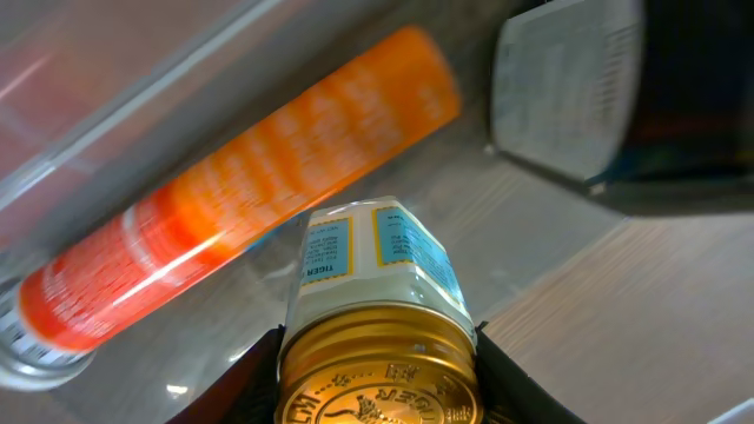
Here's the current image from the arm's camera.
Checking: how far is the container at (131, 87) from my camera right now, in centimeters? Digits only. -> 11.4
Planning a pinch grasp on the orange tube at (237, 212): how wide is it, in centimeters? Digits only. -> 2.4
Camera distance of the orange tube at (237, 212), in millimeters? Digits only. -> 96
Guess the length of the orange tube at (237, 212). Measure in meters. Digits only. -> 0.129
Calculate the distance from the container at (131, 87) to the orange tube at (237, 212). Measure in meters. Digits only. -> 0.057
